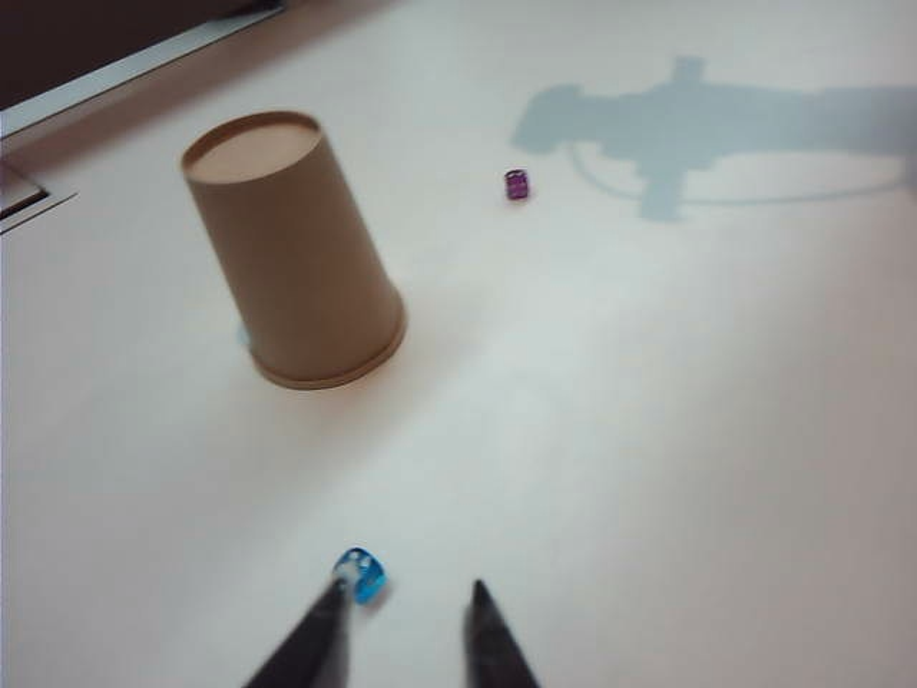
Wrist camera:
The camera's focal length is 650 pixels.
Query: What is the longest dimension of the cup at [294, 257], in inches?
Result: 4.4 in
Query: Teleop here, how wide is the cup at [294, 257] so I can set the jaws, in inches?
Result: 2.3 in
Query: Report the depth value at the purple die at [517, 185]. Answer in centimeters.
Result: 34.9 cm
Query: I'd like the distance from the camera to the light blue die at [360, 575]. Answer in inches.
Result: 7.9 in
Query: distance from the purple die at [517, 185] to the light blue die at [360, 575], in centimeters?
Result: 22.4 cm
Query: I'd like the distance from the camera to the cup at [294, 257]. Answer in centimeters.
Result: 23.6 cm
